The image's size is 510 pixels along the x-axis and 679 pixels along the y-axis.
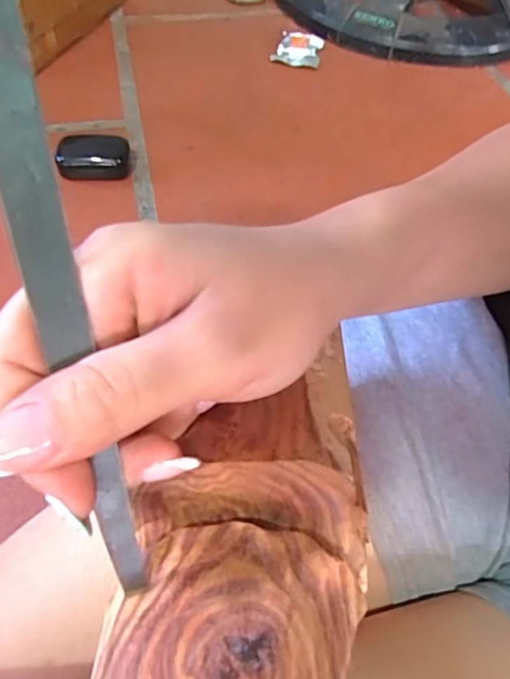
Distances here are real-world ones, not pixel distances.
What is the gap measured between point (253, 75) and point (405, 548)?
0.654 m

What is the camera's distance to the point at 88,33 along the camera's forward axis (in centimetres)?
74.7

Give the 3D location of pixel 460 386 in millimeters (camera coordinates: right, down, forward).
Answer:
(105, 22, 278)

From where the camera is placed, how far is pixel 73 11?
0.693 metres

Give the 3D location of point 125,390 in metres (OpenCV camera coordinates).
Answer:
(-0.031, 0.011, 0.129)

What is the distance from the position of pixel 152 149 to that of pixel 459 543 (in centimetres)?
52.1

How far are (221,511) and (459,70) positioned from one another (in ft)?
2.585

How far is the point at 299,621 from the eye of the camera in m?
0.137

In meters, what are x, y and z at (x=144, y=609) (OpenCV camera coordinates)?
(-0.028, 0.068, 0.142)

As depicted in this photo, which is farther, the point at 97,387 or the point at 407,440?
the point at 407,440

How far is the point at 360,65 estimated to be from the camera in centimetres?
73.7

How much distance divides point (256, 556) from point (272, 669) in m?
0.032

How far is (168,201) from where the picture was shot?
56.0 cm

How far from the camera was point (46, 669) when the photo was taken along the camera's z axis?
234 mm

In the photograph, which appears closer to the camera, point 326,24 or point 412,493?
point 412,493

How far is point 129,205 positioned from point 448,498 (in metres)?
0.444

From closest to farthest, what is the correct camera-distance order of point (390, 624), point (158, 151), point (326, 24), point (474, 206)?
point (474, 206)
point (390, 624)
point (158, 151)
point (326, 24)

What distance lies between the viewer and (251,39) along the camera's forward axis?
777 mm

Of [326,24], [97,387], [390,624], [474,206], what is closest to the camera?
[97,387]

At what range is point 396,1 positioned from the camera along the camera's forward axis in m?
0.754

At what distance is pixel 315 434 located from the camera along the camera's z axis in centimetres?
17.3

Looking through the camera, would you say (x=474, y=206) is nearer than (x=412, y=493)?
Yes
